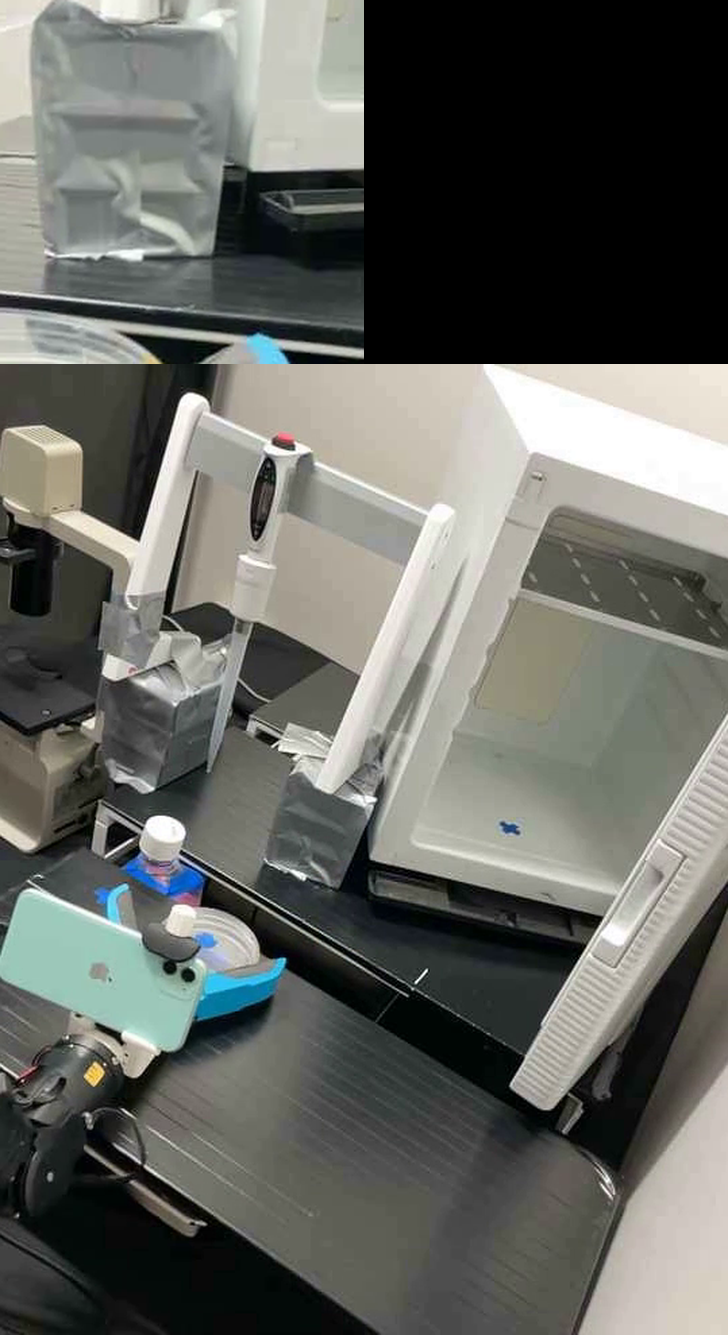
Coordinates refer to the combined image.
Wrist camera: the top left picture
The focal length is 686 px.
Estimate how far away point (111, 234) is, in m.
0.35
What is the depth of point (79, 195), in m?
0.34
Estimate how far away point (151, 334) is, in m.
0.30
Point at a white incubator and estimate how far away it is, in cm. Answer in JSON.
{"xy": [287, 40], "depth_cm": 33.4}
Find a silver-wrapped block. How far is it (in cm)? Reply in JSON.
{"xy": [129, 160], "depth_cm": 33.3}
